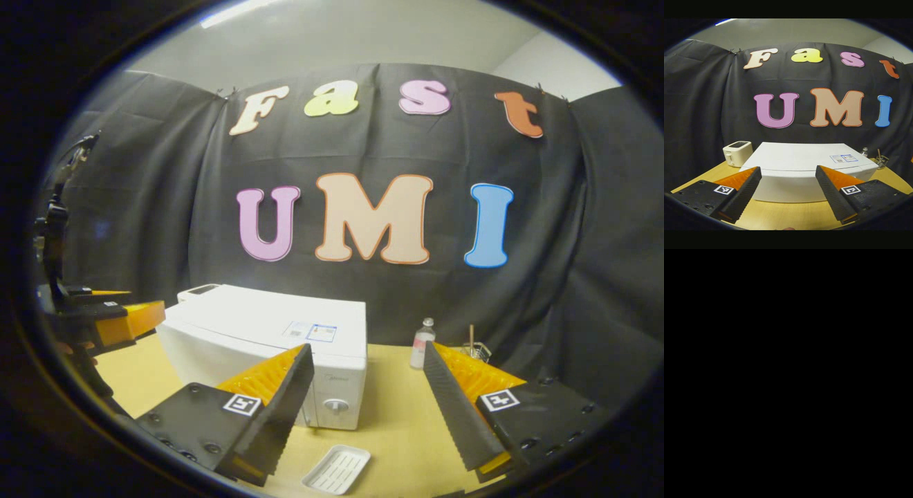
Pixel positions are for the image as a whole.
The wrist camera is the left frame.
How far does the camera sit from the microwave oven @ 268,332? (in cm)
35.8 centimetres.
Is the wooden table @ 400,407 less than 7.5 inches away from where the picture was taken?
No.
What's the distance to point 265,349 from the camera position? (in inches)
12.0 inches.
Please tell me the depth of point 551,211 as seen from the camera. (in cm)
43.6 centimetres.
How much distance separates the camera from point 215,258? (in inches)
33.3 inches.
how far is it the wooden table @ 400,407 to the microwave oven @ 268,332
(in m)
0.377 metres.
